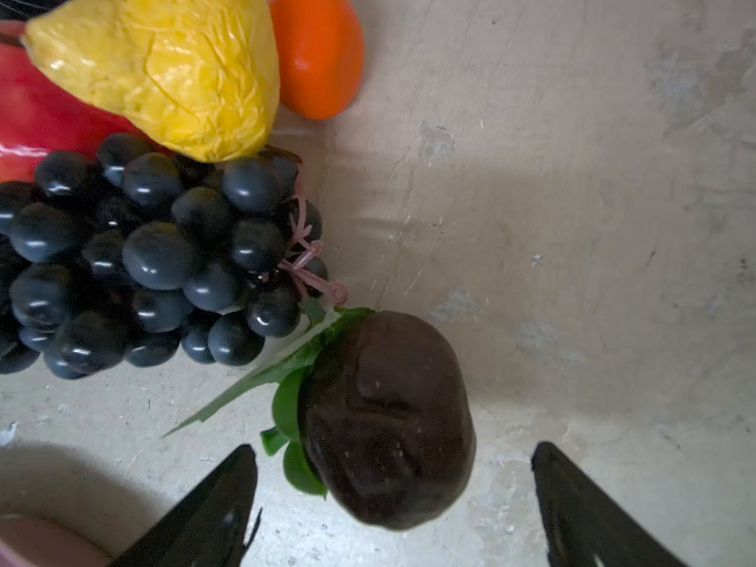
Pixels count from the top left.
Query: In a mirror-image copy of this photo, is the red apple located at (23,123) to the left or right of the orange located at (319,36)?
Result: right
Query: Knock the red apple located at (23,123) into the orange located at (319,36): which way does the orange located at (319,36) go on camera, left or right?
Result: right
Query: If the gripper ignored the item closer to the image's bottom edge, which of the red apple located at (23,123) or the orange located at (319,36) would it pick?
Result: the orange
